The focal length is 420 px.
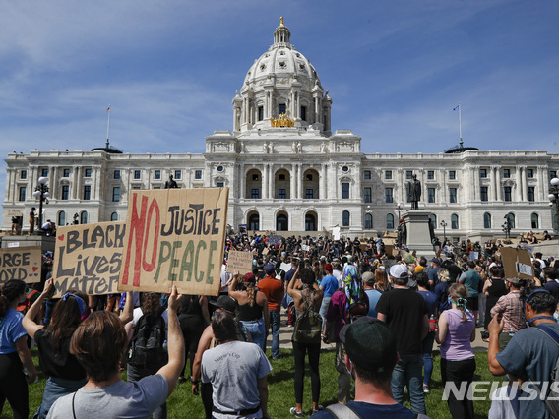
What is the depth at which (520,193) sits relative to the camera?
2428 inches

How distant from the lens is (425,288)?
6821 mm

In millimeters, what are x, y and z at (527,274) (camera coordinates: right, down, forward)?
(4973, 1314, 8528)

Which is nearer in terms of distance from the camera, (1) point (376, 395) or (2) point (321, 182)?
(1) point (376, 395)

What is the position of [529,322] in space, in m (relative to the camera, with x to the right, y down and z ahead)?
(2.44, 1.10, 4.13)

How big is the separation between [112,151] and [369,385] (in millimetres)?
82735

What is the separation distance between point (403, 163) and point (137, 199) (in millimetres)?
62327

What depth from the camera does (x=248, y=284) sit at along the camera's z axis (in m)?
7.18

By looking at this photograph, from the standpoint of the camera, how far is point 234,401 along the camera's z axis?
3.82 meters

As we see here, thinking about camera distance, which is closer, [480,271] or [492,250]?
[480,271]

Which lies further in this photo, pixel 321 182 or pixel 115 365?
pixel 321 182

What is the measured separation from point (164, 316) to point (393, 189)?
59.7 metres

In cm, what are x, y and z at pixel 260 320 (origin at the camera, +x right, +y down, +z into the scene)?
(-32, 184, 699)

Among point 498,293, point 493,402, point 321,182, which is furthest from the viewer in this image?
point 321,182

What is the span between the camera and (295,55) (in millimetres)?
79974

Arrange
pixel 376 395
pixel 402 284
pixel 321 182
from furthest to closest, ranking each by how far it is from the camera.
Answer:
pixel 321 182 > pixel 402 284 > pixel 376 395

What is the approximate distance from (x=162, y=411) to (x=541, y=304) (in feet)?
14.4

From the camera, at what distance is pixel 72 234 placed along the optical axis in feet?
18.1

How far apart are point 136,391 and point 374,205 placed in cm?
6114

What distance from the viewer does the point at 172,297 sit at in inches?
136

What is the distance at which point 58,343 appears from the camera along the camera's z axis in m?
3.74

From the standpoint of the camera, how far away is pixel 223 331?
3.97m

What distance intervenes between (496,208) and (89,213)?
59.5 metres
